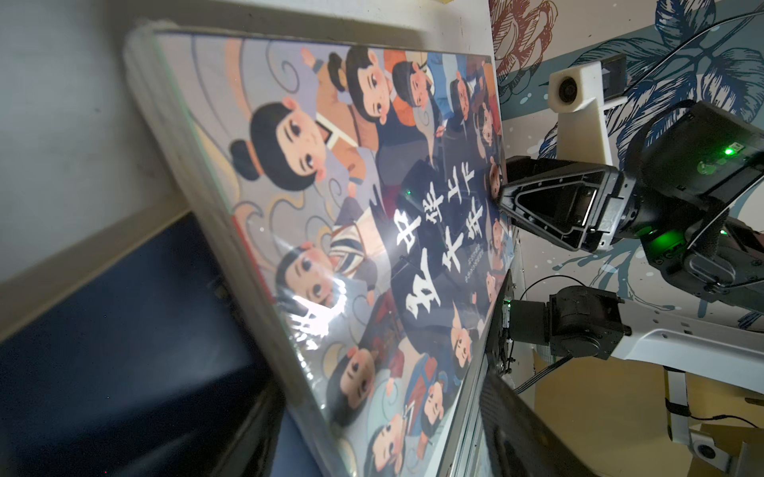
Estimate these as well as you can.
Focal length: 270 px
the shelved navy book at x=133, y=375 depth from viewpoint (inches)	2.5
left or right from the jaws to the shelved navy book at x=133, y=375	left
wrist frame vert delta from the tool axis to the shelved navy book at x=133, y=375 (inches; positive means down)	-1.3
